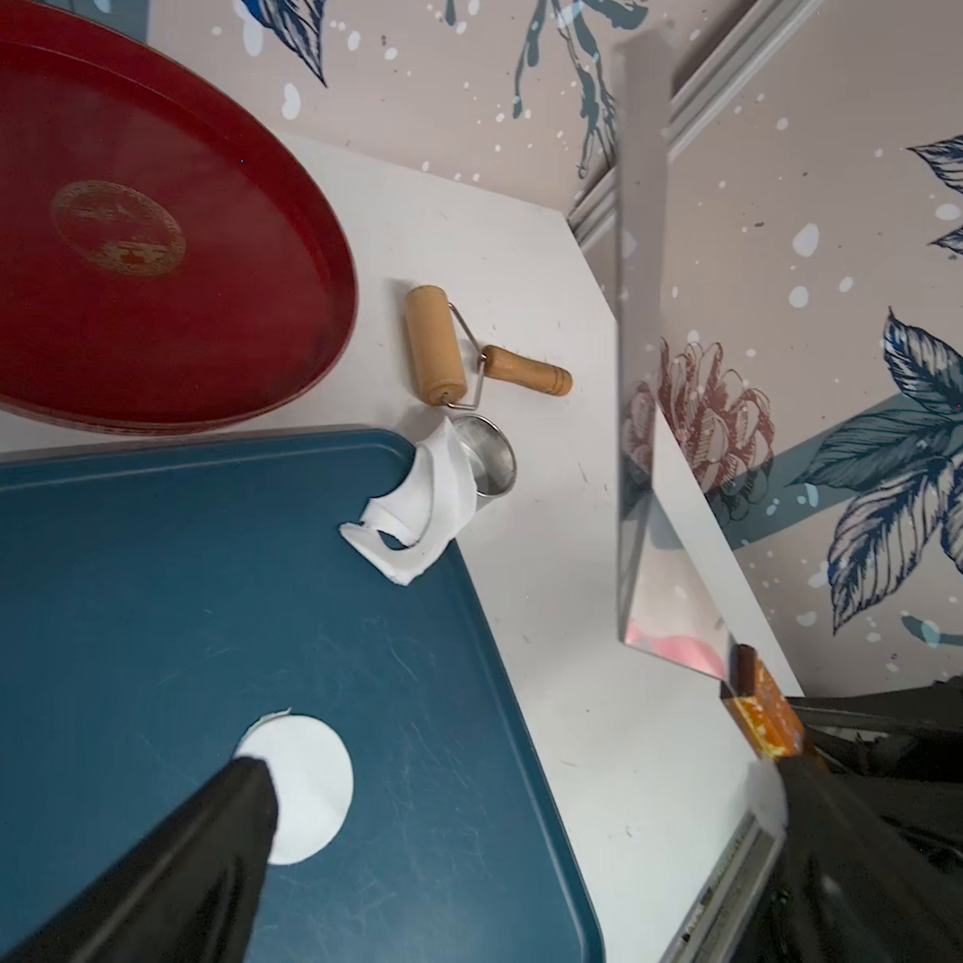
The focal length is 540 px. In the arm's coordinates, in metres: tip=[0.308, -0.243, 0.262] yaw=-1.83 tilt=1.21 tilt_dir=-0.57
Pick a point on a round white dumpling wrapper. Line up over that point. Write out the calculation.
Round white dumpling wrapper: at (309, 783)
Where the gripper would land: (200, 847)
Offset right in the picture ≈ 0.043 m
Offset up in the picture ≈ 0.027 m
Picture right, in the arm's axes = (cos(yaw), sin(yaw)) = (cos(-1.83), sin(-1.83)) = (-0.256, -0.967)
Picture up, in the arm's axes = (-sin(yaw), cos(yaw)) = (0.967, -0.256)
Move = offset right × picture right + offset up × picture up = 0.043 × (-0.256, -0.967) + 0.027 × (0.967, -0.256) = (0.015, -0.048) m
Target = tip + move = (0.308, -0.243) + (0.015, -0.048) = (0.323, -0.291) m
Length of the move = √(0.015² + (-0.048)²) = 0.050 m
Lined up to begin with (within 0.02 m)? 0.050 ≥ 0.02, so no
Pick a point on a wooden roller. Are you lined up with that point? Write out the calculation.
Wooden roller: at (433, 346)
Where the gripper would land: (200, 847)
Offset right in the picture ≈ 0.064 m
Offset up in the picture ≈ 0.326 m
Picture right, in the arm's axes = (cos(yaw), sin(yaw)) = (cos(-1.83), sin(-1.83)) = (-0.256, -0.967)
Picture up, in the arm's axes = (-sin(yaw), cos(yaw)) = (0.967, -0.256)
Move = offset right × picture right + offset up × picture up = 0.064 × (-0.256, -0.967) + 0.326 × (0.967, -0.256) = (0.299, -0.145) m
Target = tip + move = (0.308, -0.243) + (0.299, -0.145) = (0.607, -0.388) m
Length of the move = √(0.299² + (-0.145)²) = 0.332 m
Lined up (within 0.02 m)? 0.332 ≥ 0.02, so no
